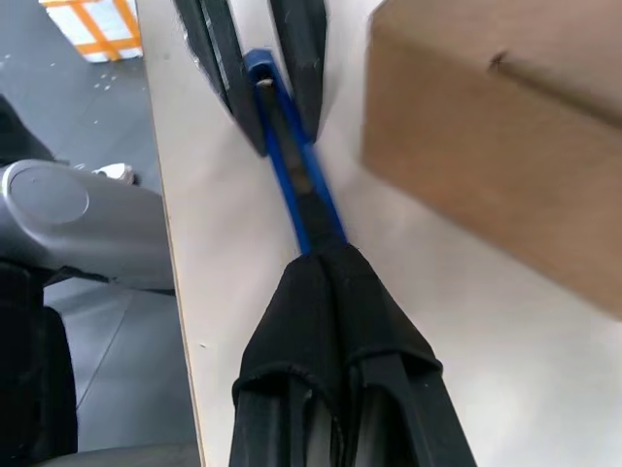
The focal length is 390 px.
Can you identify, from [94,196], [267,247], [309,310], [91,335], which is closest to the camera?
[309,310]

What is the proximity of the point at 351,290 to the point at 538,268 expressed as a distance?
0.08 metres

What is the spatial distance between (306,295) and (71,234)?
31.1 cm

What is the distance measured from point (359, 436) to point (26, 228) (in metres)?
0.33

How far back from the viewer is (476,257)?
125mm

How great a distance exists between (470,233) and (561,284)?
3.1 centimetres

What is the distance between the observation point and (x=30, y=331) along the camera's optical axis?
0.29 meters

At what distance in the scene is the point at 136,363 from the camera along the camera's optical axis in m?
0.79

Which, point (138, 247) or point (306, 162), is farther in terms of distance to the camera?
point (138, 247)

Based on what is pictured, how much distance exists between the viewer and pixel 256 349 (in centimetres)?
6.1

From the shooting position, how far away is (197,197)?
0.469 ft

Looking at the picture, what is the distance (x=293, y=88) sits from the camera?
12.5 centimetres

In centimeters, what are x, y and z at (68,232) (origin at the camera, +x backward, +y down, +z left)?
(-31.0, 0.0, 19.5)

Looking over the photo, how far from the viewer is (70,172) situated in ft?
1.08

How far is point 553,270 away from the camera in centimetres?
11.5

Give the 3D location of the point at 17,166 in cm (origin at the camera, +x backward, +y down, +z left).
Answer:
(-30.7, -5.3, 23.5)

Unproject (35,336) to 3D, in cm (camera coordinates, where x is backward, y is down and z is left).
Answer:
(-28.9, 7.9, 20.7)

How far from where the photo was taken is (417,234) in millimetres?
130

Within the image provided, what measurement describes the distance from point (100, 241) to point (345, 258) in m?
0.31

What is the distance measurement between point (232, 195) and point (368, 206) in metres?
0.05

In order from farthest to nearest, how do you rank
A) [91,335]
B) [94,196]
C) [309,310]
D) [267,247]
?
[91,335] → [94,196] → [267,247] → [309,310]

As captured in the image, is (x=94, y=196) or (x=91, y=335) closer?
(x=94, y=196)
